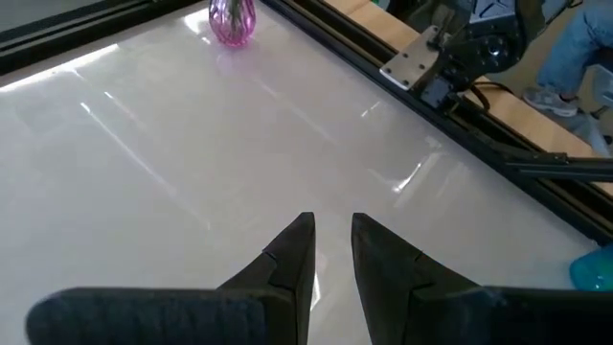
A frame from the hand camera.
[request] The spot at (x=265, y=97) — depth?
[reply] About 39.2cm.
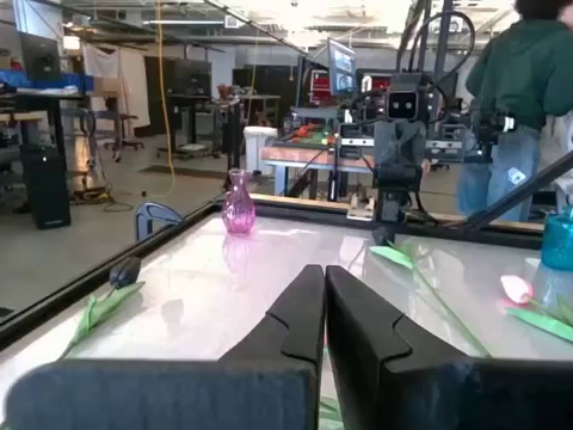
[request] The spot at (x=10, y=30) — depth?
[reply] About 473.2cm.
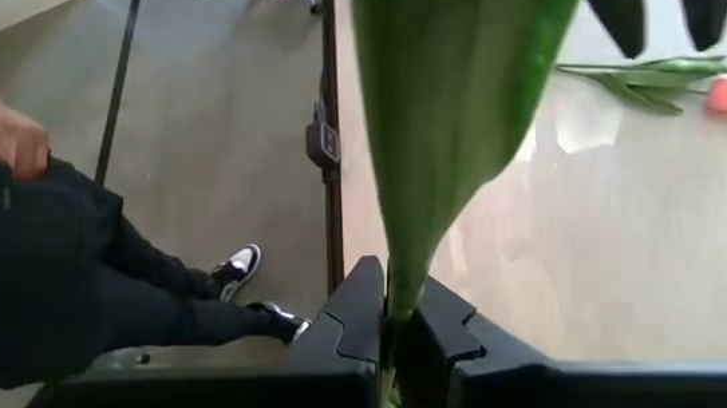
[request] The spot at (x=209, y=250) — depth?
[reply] About 167.7cm.
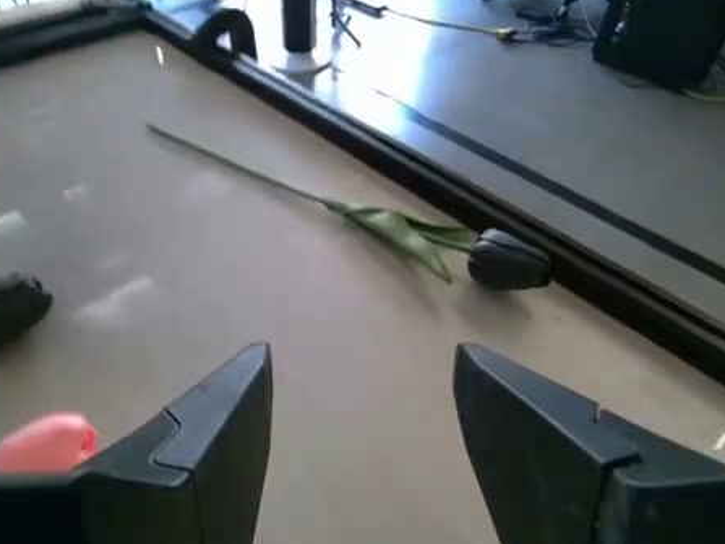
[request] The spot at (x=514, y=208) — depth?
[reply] About 35.7cm.
